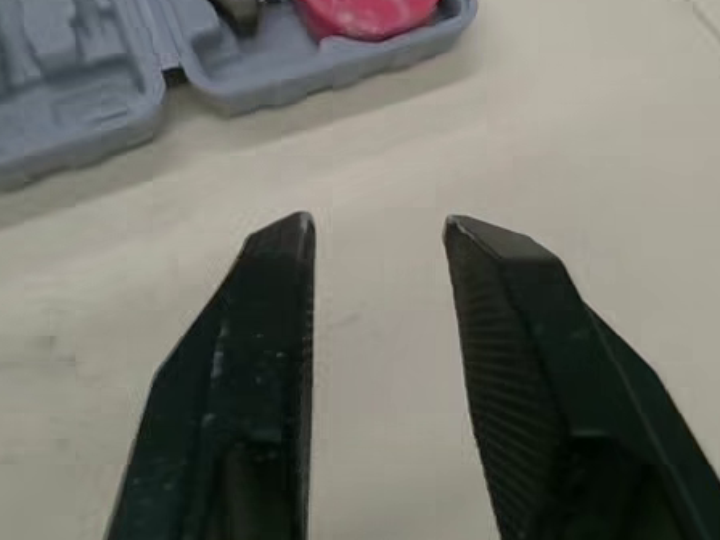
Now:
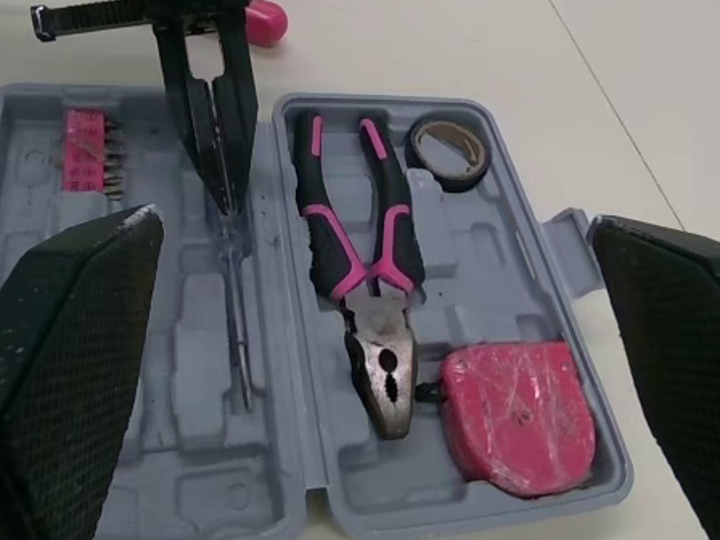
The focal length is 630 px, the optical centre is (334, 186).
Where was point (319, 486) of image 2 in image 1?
[174, 65]
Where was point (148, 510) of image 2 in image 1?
[30, 128]
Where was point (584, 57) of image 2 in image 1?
out of view
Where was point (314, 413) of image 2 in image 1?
[161, 16]
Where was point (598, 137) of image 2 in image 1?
out of view
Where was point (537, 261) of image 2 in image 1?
out of view
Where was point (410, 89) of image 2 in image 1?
out of view
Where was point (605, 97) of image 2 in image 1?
out of view
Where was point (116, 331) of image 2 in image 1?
on the gripper
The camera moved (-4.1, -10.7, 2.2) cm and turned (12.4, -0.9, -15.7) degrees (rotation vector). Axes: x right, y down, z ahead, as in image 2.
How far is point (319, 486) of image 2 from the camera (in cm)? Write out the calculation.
Same point in image 1: (174, 65)
Lens distortion: small
With the camera's turn undone = (174, 65) rotated by (-12.4, 0.9, 15.7) degrees = (207, 165)
Parallax in y = 165 − 486 = -321 px
Pixels from centre = 165 − 186 = -21 px
Depth = (focal length × move down − pixels from centre × move ahead) / parallax = (630 × (-10.7) − (-21) × 2.2) / (-321) = (-6741 − (-46.2)) / (-321) = -6694.8 / (-321) = 20.9 cm
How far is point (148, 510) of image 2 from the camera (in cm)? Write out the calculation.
Same point in image 1: (30, 128)
Lens distortion: small
With the camera's turn undone = (30, 128) rotated by (-12.4, 0.9, 15.7) degrees = (53, 185)
Parallax in y = 185 − 510 = -325 px
Pixels from centre = 185 − 186 = -1 px
Depth = (focal length × move down − pixels from centre × move ahead) / parallax = (630 × (-10.7) − (-1) × 2.2) / (-325) = (-6741 − (-2.2)) / (-325) = -6738.8 / (-325) = 20.7 cm
